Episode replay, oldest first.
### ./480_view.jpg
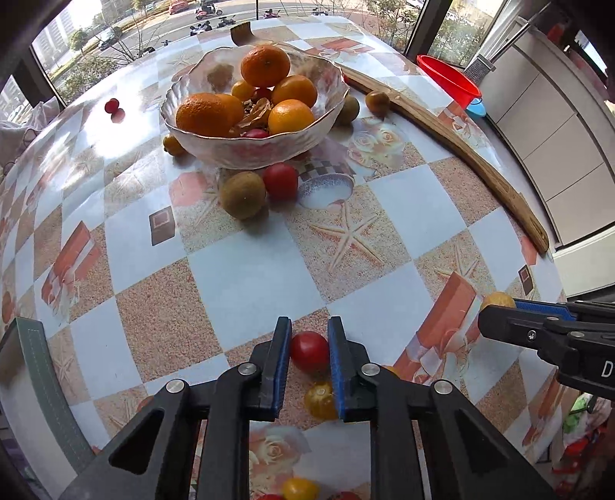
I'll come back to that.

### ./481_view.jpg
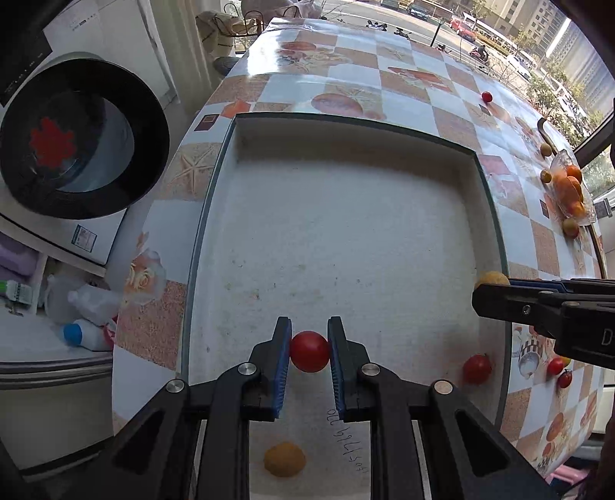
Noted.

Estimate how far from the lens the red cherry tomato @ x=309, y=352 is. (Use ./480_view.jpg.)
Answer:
Roughly 11.3cm from the viewpoint.
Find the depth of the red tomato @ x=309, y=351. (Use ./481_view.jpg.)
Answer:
11.1cm from the camera.
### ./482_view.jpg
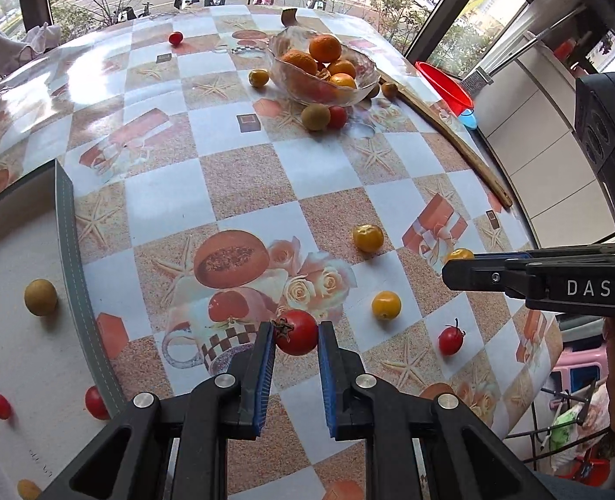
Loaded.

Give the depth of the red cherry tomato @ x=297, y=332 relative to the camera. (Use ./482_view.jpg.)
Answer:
11.2cm.
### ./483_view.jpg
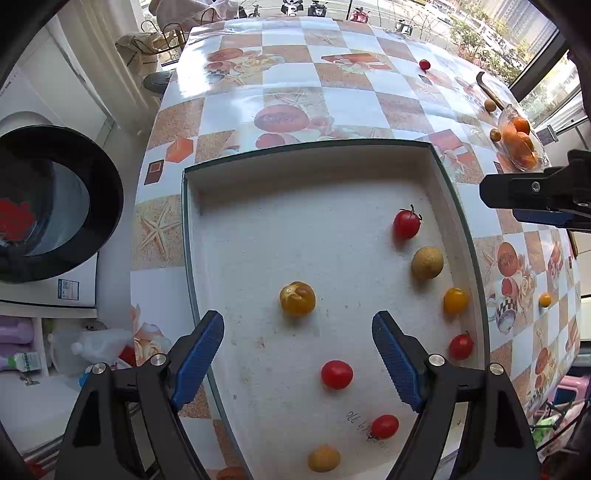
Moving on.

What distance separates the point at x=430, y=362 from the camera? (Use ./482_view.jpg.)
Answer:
Its depth is about 19.7cm.
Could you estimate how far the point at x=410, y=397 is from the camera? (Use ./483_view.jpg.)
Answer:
Approximately 6.0cm.
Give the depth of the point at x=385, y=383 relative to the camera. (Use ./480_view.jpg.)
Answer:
About 7.0cm from the camera.
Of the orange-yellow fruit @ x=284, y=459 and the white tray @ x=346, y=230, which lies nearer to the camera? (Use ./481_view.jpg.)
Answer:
The orange-yellow fruit is closest.
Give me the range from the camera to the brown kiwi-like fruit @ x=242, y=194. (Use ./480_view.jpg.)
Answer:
About 12.6cm from the camera.
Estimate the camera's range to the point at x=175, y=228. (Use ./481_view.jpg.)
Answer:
The camera is 16.3cm from the point at x=175, y=228.
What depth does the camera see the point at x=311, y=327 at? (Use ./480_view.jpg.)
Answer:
I'd say 13.4cm.
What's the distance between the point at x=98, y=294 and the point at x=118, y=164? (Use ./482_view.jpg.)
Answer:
It comes to 11.3cm.
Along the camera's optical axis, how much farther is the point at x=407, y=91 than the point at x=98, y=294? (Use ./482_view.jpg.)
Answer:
Depth difference is 17.4cm.
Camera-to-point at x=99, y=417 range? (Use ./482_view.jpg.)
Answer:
Estimated at 10.3cm.
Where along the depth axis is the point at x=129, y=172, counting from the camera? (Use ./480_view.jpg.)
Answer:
Somewhere near 14.9cm.
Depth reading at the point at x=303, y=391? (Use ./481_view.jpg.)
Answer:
Depth: 13.4cm.
